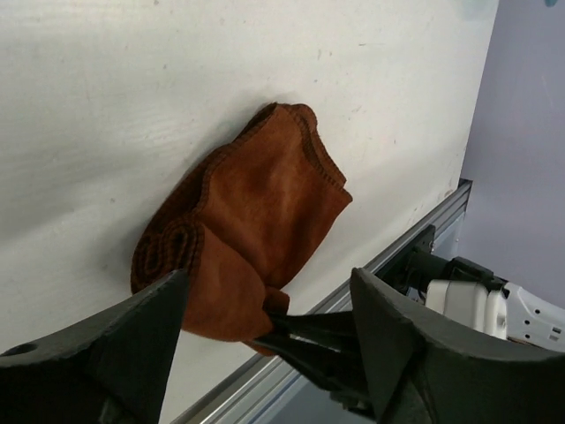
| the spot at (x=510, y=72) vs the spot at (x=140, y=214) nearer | the spot at (x=140, y=214) |
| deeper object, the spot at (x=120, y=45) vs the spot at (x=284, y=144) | the spot at (x=284, y=144) |
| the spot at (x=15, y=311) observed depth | 17.1 cm |
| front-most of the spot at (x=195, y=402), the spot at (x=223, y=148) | the spot at (x=223, y=148) |
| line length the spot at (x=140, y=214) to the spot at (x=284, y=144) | 11.2 cm |
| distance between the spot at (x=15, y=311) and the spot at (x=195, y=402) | 17.9 cm |
